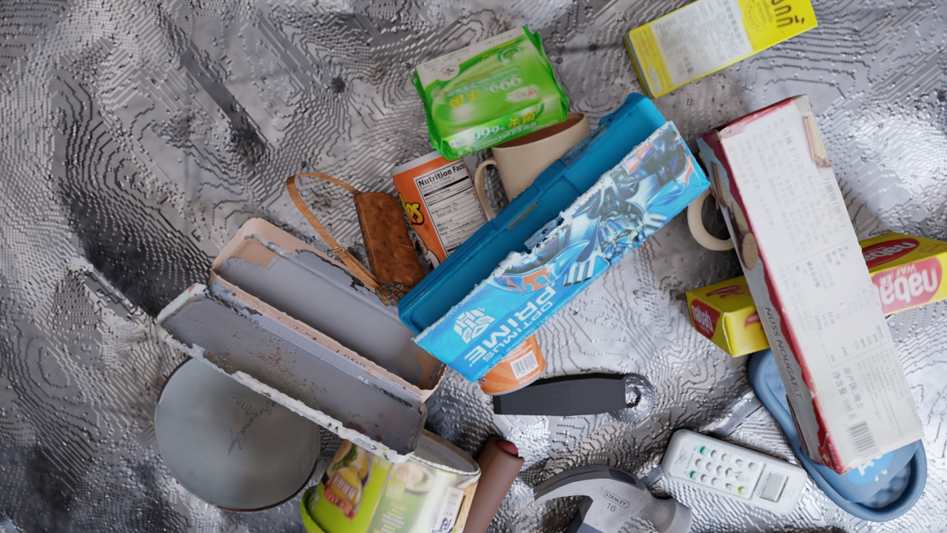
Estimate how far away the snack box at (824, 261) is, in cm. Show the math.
Edge pixels: (748, 114), (870, 460)
True size across the line of sight: about 27.6 cm
Size in pixels = sqrt((870 - 748)^2 + (460 - 114)^2) = 367 px
Focal length: about 680 px
Depth = focal length * true size / size in pixels = 680 * 27.6 / 367 = 51.1 cm
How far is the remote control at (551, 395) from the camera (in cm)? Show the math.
Edge pixels: (492, 399), (625, 391)
True size across the line of sight: about 12.5 cm
Size in pixels = sqrt((625 - 492)^2 + (399 - 391)^2) = 133 px
Depth = focal length * true size / size in pixels = 680 * 12.5 / 133 = 63.9 cm
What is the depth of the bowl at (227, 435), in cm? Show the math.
Edge pixels: (156, 406), (306, 485)
True size across the line of sight: about 15.3 cm
Size in pixels = sqrt((306 - 156)^2 + (485 - 406)^2) = 170 px
Depth = focal length * true size / size in pixels = 680 * 15.3 / 170 = 61.2 cm
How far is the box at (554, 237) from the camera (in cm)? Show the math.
Edge pixels: (428, 352), (678, 130)
True size across the line of sight: about 25.0 cm
Size in pixels = sqrt((678 - 428)^2 + (352 - 130)^2) = 334 px
Depth = focal length * true size / size in pixels = 680 * 25.0 / 334 = 50.9 cm
